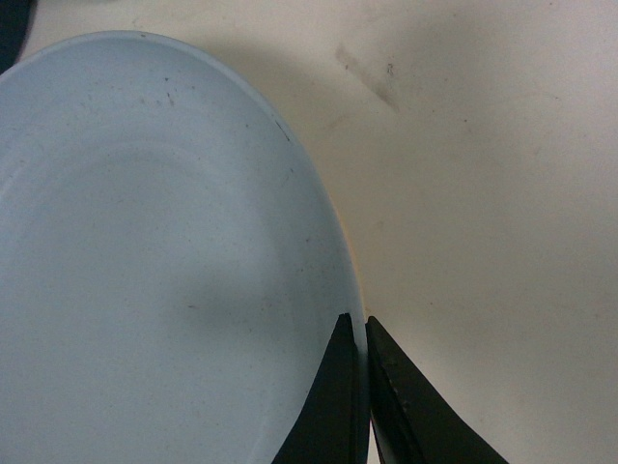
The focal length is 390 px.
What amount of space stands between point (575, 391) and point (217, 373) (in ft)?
0.409

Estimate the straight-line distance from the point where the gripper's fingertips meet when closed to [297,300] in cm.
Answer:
2.5

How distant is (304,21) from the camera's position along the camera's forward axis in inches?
7.09

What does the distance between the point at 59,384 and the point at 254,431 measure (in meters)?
0.086

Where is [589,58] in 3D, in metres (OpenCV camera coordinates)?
(0.106, -0.067, 0.144)

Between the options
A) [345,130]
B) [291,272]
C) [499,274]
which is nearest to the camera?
[291,272]

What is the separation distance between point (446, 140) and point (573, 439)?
11.7 centimetres

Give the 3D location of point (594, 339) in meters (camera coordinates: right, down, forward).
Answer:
(0.100, 0.036, 0.134)

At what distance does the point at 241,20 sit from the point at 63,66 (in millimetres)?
87

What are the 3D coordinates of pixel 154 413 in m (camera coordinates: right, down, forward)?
(-0.055, 0.063, 0.136)

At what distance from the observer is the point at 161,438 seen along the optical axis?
13.4cm

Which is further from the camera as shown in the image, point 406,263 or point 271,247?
point 406,263

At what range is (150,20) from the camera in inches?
8.14

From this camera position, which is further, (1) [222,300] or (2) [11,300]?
(2) [11,300]

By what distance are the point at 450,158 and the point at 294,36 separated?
94mm

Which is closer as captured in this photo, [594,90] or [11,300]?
[594,90]

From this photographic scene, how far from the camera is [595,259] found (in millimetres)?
136

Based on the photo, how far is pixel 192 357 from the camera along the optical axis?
133 mm

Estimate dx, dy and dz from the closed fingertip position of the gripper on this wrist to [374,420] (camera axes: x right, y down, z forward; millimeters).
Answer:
(6, 18, -16)

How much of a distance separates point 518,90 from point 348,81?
6.9cm

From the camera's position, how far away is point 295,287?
12.2cm

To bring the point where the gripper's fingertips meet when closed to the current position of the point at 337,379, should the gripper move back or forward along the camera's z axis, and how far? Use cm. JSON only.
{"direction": "back", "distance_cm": 2.5}

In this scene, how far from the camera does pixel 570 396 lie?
134 mm

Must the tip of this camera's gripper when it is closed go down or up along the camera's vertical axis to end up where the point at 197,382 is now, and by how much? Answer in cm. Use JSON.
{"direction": "down", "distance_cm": 2.8}

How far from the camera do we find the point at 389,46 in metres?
0.166

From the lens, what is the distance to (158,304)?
140 millimetres

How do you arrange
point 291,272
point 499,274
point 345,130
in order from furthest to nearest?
point 345,130, point 499,274, point 291,272
